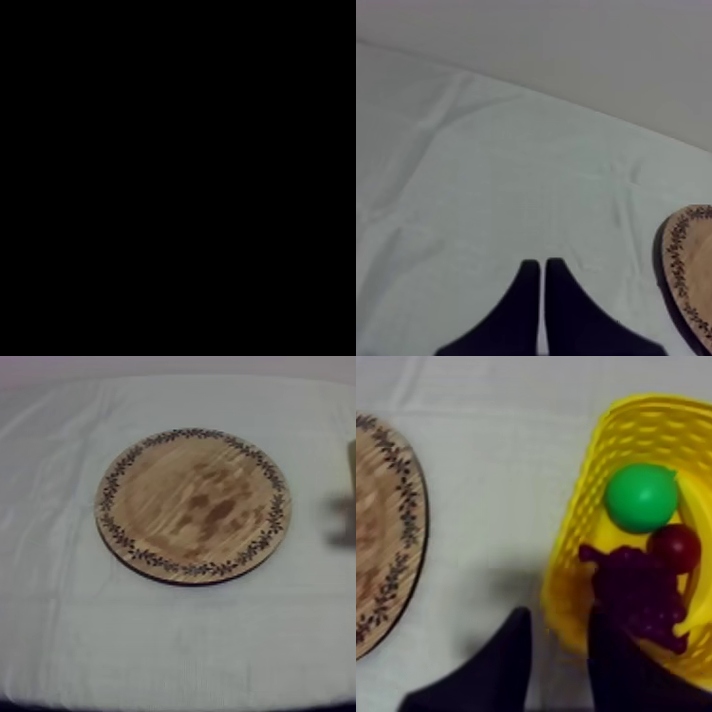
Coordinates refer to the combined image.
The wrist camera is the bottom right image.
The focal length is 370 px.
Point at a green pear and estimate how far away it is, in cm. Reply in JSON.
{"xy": [641, 496], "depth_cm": 29.6}
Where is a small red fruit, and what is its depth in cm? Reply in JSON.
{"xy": [674, 545], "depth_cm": 30.1}
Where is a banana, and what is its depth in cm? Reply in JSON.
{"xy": [709, 560], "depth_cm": 31.4}
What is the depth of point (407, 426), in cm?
37.1
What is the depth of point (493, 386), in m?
0.386
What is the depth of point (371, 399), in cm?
37.8
